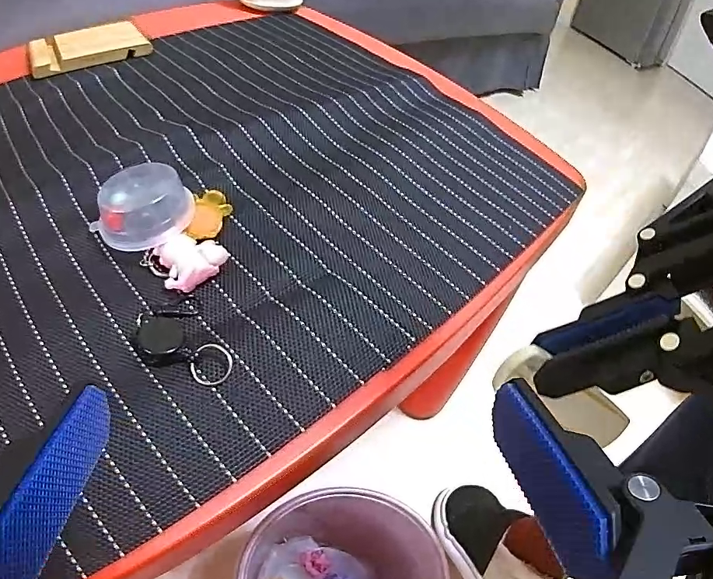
Prompt: quick check: the black key reel @ (164, 336) or the strip @ (584, 410) closer to cam? Answer in JSON.
Response: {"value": "strip"}

Prompt: I'd like the distance from the camera to the point at (585, 357). In centimetres, please. Answer in JSON.
Response: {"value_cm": 14.6}

Prompt: The orange tag @ (211, 204) vs the striped mat @ (333, 166): is the first one farther from the camera? Answer in JSON.
Response: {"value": false}

